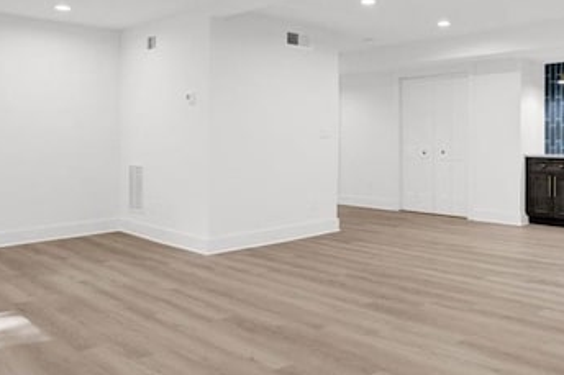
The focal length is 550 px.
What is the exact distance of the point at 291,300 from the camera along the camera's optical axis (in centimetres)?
406

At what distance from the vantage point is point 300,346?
10.3ft

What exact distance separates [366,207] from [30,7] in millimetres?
5639

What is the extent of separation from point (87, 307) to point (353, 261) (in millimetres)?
2300

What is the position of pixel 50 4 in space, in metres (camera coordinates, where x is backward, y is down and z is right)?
(-5.93, -1.86, -2.29)

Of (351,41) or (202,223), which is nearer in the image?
(202,223)

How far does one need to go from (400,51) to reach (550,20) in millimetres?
2303

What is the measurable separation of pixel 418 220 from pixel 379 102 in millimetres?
2277

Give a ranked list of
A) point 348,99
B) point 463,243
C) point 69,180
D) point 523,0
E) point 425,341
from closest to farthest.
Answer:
point 425,341
point 523,0
point 463,243
point 69,180
point 348,99

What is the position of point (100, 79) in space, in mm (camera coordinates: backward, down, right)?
(-7191, -1342, -2174)

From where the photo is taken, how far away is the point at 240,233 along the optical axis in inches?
238

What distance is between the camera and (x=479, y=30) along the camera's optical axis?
21.7ft

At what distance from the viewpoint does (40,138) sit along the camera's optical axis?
6834 mm

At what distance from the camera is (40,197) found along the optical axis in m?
6.86

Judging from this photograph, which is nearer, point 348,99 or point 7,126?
point 7,126

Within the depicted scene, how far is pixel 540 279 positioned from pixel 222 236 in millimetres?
3141

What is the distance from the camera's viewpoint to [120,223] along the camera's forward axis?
7363mm

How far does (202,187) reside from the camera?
5924mm

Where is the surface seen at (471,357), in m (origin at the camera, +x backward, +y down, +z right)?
(-2.83, 0.90, 1.00)

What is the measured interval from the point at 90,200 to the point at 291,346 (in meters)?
4.75

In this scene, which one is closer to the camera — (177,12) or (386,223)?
(177,12)

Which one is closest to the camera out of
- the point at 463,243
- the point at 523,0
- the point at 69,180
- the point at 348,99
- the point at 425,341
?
the point at 425,341

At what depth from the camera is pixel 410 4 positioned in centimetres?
542
